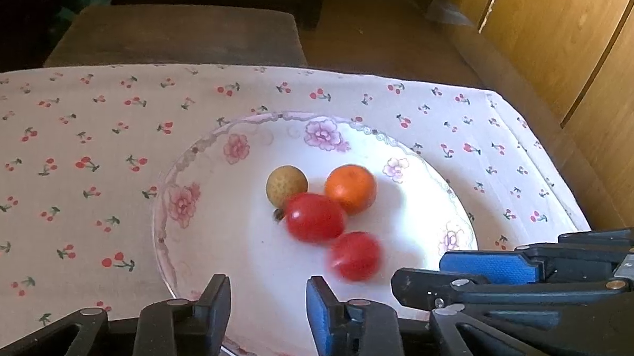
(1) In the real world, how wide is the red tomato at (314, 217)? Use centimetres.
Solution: 3.5 cm
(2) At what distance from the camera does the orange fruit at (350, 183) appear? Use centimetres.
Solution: 23.7 cm
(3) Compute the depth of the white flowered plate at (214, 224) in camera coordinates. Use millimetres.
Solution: 227 mm
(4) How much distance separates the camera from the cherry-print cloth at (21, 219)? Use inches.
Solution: 8.5 in
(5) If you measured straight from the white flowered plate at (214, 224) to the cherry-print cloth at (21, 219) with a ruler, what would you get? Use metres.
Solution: 0.127 m
